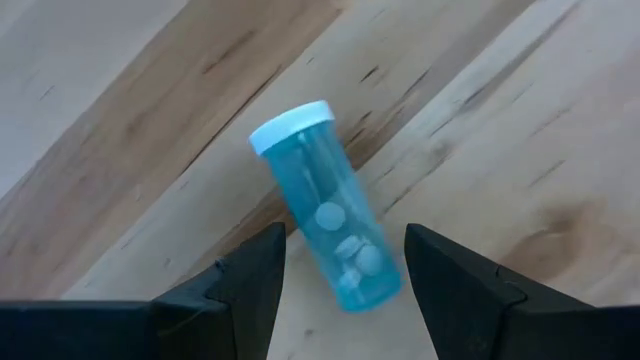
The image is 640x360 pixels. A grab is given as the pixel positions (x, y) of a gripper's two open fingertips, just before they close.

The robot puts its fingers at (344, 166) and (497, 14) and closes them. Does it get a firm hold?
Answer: No

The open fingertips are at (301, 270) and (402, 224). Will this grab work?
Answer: Yes

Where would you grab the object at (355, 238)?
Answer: [[270, 232], [393, 180]]

